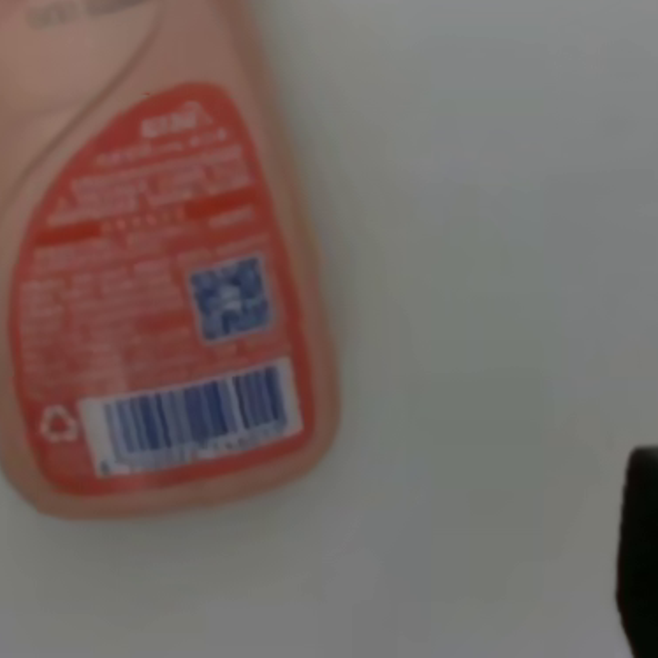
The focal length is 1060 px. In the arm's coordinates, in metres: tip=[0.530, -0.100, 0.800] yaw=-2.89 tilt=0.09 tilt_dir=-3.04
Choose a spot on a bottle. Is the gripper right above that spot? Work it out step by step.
Bottle: pixel (127, 219)
Where the gripper would land: (211, 357)
Offset right in the picture ≈ -0.011 m
Offset up in the picture ≈ 0.020 m
Picture right, in the arm's axes = (cos(yaw), sin(yaw)) = (cos(-2.89), sin(-2.89)) = (-0.969, -0.249)
Picture up, in the arm's axes = (-sin(yaw), cos(yaw)) = (0.249, -0.969)
Move = offset right × picture right + offset up × picture up = -0.011 × (-0.969, -0.249) + 0.020 × (0.249, -0.969) = (0.016, -0.017) m
Goal = tip + move = (0.530, -0.100) + (0.016, -0.017) = (0.546, -0.117) m
Length of the move = √(0.016² + (-0.017)²) = 0.023 m
Lined up (within 0.02 m)? 0.023 ≥ 0.02, so no
